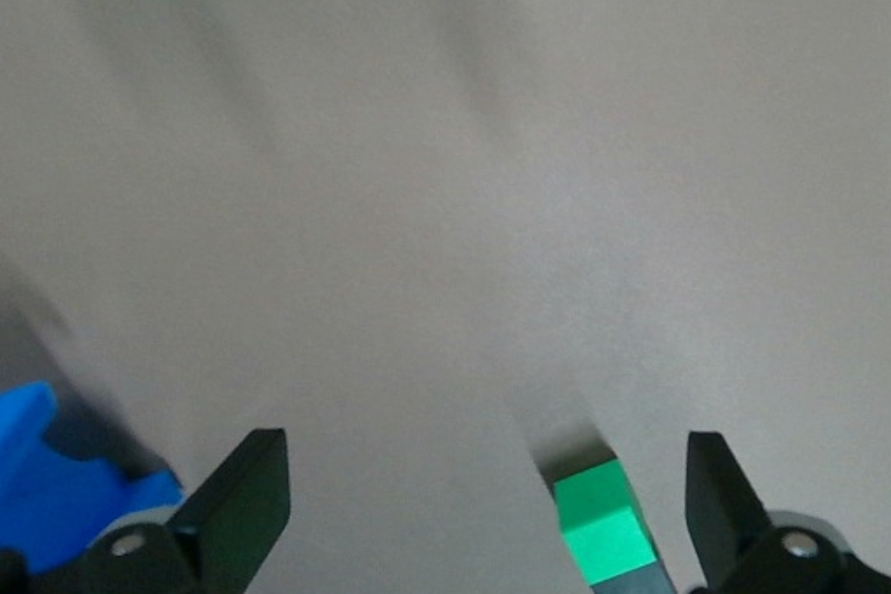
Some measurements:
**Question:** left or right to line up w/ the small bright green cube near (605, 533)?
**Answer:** Looks like right.

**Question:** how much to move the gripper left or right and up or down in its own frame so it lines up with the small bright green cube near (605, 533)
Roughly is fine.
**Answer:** It's 4 centimeters right and 9 centimeters down in the gripper's frame.

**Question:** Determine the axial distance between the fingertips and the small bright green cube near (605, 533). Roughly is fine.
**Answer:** 13 centimeters in the pointing direction.

